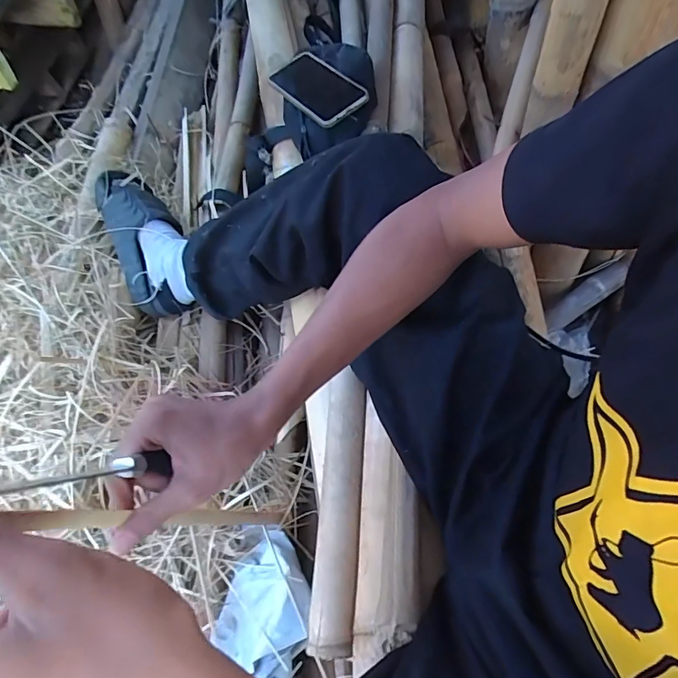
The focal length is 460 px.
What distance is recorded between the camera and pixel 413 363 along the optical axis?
41.7 centimetres

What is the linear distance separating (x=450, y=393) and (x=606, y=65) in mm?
472

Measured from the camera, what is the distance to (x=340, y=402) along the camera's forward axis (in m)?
0.495

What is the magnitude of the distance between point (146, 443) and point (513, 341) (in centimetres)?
31.8

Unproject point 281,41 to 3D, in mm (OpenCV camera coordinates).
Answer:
(-101, -525, 797)

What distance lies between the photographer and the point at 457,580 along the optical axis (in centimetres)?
38.7

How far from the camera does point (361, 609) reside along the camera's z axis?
0.393 m

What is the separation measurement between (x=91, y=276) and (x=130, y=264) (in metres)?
0.077

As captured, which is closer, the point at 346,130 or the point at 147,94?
the point at 346,130

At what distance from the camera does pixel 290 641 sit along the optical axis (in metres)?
0.517

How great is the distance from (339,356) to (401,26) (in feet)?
2.360

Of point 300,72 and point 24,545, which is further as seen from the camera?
point 300,72

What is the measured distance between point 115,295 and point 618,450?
0.695 meters

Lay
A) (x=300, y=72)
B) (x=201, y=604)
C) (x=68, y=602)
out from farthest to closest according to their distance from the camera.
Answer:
(x=300, y=72) > (x=201, y=604) > (x=68, y=602)

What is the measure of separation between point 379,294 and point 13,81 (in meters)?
1.006

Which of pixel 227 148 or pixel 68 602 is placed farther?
pixel 227 148

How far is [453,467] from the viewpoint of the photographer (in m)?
0.407

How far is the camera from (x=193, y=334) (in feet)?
2.475

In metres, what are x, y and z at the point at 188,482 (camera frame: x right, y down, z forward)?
(-0.104, 0.099, 0.319)

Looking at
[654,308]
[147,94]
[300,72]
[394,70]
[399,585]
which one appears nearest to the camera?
[654,308]

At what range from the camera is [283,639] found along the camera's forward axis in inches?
20.36

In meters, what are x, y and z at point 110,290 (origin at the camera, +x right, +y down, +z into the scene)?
(-0.353, -0.075, 0.710)

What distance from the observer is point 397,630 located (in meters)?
0.376
